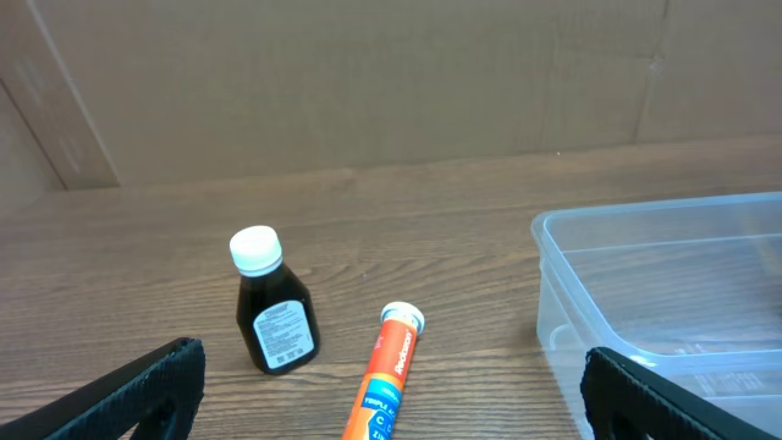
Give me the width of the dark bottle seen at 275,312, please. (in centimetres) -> 5 centimetres
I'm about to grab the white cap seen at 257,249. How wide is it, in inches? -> 1 inch
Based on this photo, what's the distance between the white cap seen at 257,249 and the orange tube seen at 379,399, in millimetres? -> 119 millimetres
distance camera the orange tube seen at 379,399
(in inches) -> 9 inches
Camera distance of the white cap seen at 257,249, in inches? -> 10 inches
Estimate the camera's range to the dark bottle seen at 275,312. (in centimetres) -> 27 centimetres
